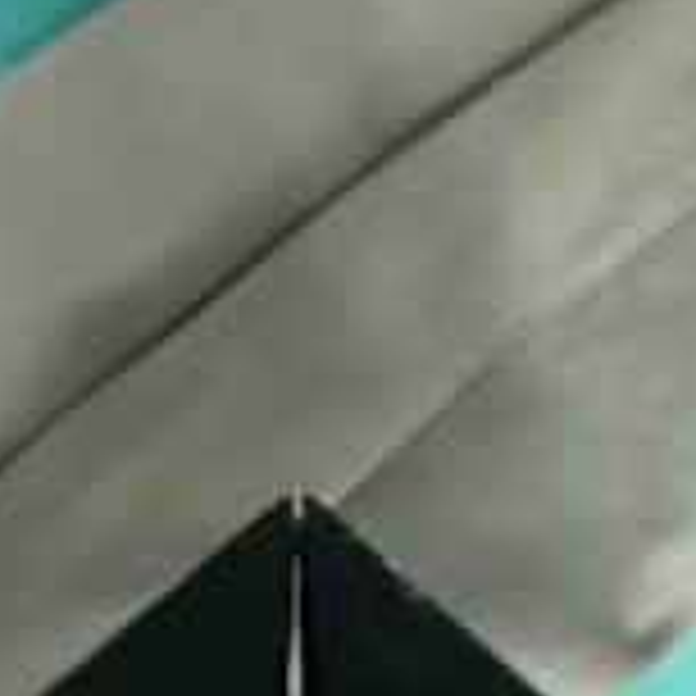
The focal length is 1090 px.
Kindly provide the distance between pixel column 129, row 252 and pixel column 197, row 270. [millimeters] 12 millimeters
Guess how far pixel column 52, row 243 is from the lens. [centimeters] 17.8 centimeters
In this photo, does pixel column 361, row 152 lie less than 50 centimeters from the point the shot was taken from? yes
